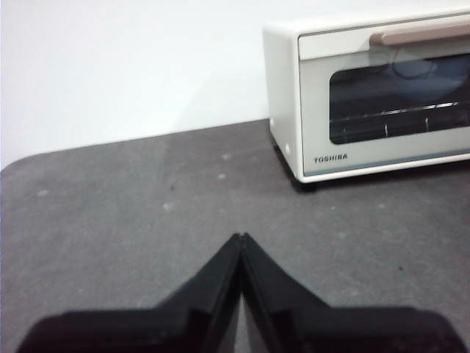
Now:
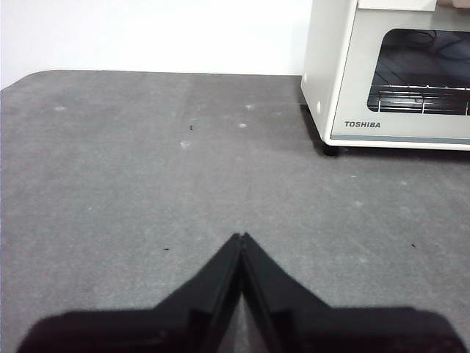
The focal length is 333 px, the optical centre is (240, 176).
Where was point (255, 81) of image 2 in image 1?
[229, 131]
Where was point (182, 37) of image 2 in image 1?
[153, 103]
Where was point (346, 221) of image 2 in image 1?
[333, 255]
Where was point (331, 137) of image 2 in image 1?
[304, 175]
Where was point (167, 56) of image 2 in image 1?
[141, 122]
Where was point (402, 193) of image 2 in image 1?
[381, 217]
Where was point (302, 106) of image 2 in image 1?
[275, 147]
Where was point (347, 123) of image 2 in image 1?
[316, 159]
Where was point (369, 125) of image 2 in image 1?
[336, 157]
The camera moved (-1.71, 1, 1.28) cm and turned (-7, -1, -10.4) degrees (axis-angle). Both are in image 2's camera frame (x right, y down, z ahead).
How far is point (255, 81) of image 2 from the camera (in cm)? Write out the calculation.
In image 1: (229, 131)
Lens distortion: small
With the camera's turn undone = (229, 131) rotated by (7, 1, 10.4) degrees = (247, 88)
Disparity in x = 247 - 255 = -8 px, too small to triangulate
Depth by eye ≈ 66.2 cm
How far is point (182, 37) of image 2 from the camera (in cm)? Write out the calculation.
In image 1: (153, 103)
Lens distortion: small
With the camera's turn undone = (153, 103) rotated by (7, 1, 10.4) degrees = (175, 45)
Disparity in y = 45 - 37 = 8 px, too small to triangulate
Depth by eye ≈ 65.6 cm
